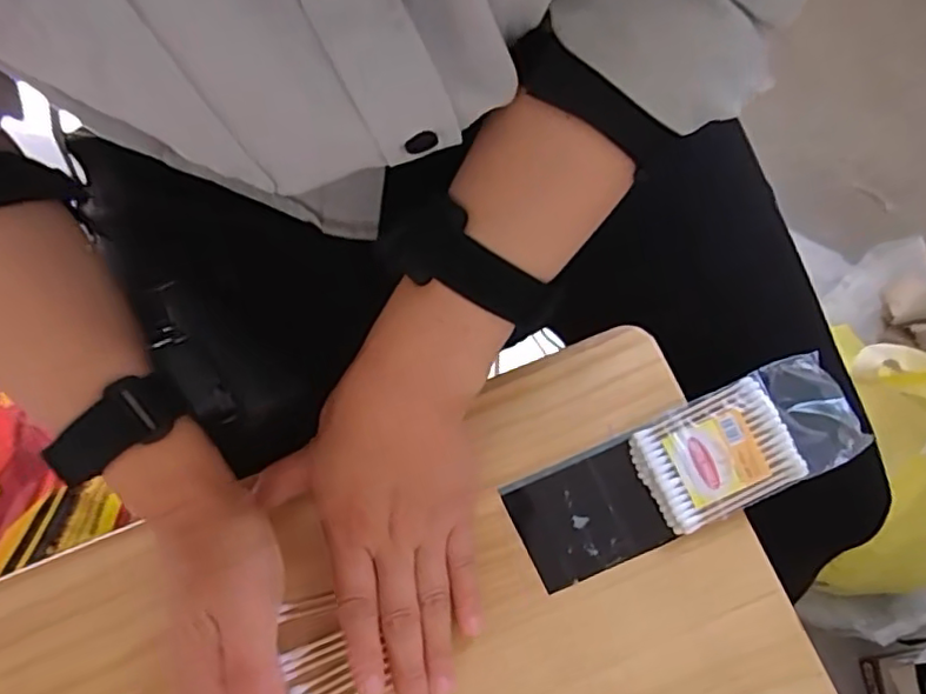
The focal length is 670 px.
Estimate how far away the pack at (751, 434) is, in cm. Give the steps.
Endpoints: (649, 493), (846, 395)
Actual size: about 11.5 cm
Size in the image = sqrt((846 - 649)^2 + (493 - 395)^2) = 220 px
Depth = focal length * actual size / size in the image = 670 * 11.5 / 220 = 35.0 cm
